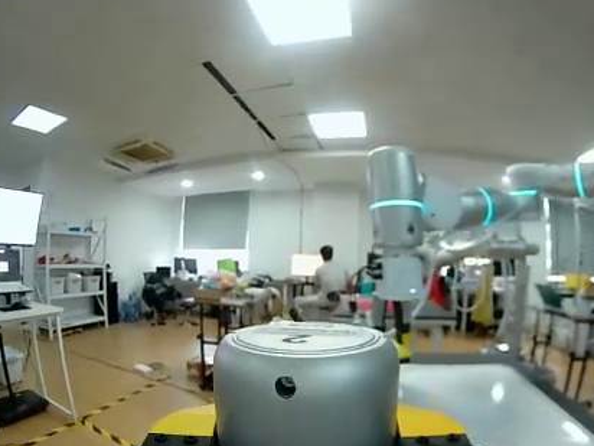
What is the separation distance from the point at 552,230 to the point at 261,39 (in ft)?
16.24

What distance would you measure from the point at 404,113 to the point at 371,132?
23.60 inches

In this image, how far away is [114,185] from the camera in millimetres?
4736

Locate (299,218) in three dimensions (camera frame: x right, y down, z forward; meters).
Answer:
(0.037, -0.076, 5.340)

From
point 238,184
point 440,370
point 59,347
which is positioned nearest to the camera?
point 440,370

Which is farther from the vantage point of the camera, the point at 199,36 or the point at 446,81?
the point at 446,81

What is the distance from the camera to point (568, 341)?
2.43 metres

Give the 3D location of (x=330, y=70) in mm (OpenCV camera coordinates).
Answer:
(268, -1329, 2389)

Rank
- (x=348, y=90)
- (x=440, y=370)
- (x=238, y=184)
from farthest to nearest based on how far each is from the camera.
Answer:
(x=238, y=184)
(x=348, y=90)
(x=440, y=370)

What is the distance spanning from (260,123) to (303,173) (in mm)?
1593

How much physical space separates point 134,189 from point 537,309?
241.58 inches

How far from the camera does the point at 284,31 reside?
5.887 feet

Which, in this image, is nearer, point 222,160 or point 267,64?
point 267,64

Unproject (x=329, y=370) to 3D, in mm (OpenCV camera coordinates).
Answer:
(7, 33, 63)

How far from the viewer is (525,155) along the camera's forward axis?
10.938 feet

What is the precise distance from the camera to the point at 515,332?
1798mm

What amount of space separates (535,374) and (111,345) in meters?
3.93

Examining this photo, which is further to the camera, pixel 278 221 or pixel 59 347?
pixel 278 221

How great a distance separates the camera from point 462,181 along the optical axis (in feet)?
15.07

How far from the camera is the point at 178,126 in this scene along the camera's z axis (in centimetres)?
335.7

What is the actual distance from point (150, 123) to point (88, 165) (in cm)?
192.9

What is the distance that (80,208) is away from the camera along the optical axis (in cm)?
404.2

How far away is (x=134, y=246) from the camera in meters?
5.04
